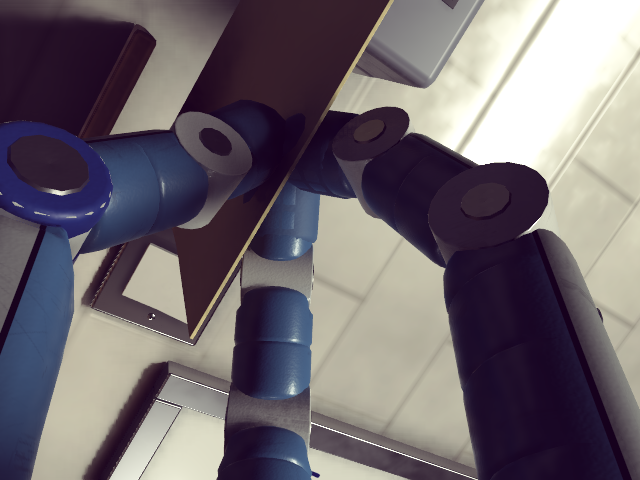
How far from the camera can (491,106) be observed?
0.464 metres

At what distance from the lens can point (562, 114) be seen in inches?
19.13

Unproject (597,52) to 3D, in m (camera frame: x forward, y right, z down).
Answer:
(0.475, 0.230, -0.156)

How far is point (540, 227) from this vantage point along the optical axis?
0.255 feet

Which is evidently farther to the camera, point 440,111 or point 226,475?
point 440,111

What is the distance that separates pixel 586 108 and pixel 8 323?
1.700ft

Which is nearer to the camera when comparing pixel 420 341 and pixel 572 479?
pixel 572 479

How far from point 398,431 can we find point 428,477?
57 mm

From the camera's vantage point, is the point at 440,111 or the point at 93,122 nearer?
the point at 93,122

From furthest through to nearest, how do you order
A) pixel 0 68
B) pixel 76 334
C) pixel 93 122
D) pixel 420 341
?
pixel 420 341 > pixel 76 334 > pixel 0 68 > pixel 93 122

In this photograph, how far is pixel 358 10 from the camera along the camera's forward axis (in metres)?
0.124

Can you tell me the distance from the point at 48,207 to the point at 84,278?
14.60 inches

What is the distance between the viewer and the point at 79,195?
77mm

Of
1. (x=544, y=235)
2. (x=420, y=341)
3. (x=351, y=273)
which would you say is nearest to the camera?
(x=544, y=235)

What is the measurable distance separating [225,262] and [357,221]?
1.128 ft

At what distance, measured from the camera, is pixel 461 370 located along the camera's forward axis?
72 mm

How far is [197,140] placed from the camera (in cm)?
10.3

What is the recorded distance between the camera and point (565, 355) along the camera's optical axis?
0.063m

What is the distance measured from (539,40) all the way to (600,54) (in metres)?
0.062

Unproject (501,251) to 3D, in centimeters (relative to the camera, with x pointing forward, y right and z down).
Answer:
(7.5, 2.4, 0.2)

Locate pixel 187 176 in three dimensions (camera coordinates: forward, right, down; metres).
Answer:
(0.096, -0.022, -0.011)

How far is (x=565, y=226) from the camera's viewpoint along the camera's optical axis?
52.9 centimetres

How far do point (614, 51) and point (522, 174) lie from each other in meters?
0.475
